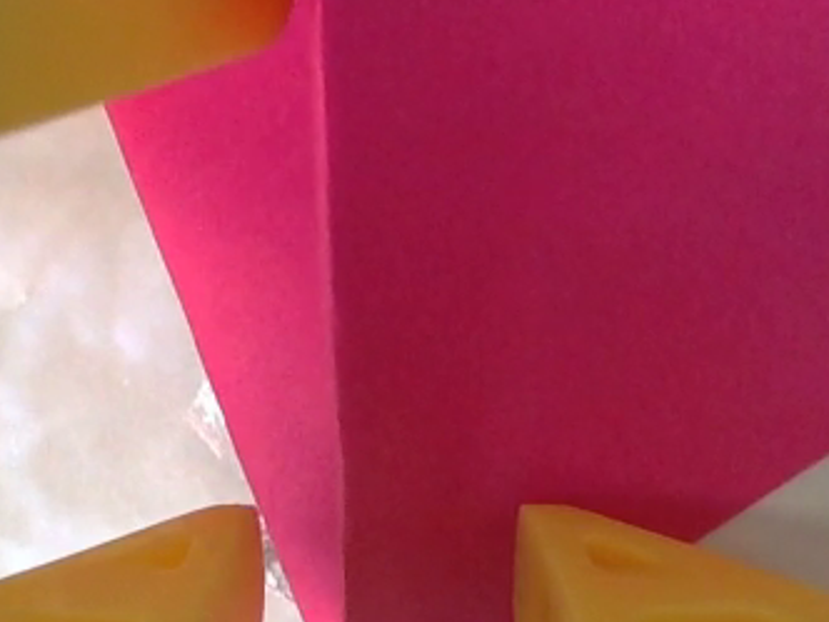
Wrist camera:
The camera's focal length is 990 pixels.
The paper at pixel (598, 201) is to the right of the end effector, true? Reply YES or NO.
YES
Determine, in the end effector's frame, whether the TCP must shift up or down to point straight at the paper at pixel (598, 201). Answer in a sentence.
To aim directly at the paper at pixel (598, 201), the end effector must shift, in its own frame, up.
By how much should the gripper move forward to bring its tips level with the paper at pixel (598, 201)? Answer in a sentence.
The forward offset of the paper at pixel (598, 201) from the gripper's fingertips along the gripper's axis is 0.8 cm.
